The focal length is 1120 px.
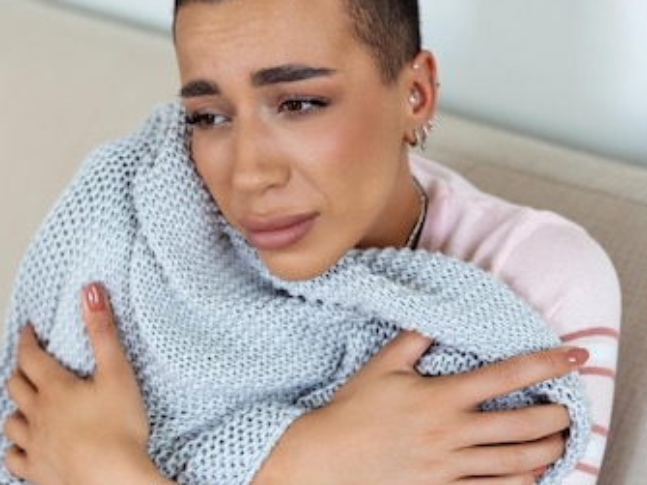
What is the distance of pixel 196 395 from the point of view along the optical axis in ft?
3.14

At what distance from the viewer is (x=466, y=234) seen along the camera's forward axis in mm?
988

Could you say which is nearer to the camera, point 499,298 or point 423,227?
point 499,298

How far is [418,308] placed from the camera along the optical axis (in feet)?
2.85

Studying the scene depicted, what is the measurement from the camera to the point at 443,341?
0.87 m

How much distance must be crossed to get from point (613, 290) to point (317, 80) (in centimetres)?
29

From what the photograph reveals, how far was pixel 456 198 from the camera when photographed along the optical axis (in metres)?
1.02

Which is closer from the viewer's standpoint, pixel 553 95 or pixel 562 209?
pixel 562 209

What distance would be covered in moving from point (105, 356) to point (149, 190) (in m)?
0.15

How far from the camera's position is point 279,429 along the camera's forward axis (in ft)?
2.97

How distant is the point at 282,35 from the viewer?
0.84m

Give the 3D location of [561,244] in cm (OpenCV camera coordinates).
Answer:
(19, 0, 93)

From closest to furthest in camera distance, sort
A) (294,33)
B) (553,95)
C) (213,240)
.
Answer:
(294,33), (213,240), (553,95)

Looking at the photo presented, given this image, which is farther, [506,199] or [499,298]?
[506,199]

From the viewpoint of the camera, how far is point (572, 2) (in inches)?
47.4

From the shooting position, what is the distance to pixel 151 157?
1041mm

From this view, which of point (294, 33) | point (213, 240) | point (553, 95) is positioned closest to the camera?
point (294, 33)

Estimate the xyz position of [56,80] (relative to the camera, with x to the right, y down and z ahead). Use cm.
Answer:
(-39, -24, 163)

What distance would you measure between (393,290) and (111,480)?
282 millimetres

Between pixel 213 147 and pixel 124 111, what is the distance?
2.01ft

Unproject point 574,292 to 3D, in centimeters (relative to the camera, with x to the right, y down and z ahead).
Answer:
(20, 4, 90)

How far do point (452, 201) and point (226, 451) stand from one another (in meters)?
0.30

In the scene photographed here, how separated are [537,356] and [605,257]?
141 millimetres
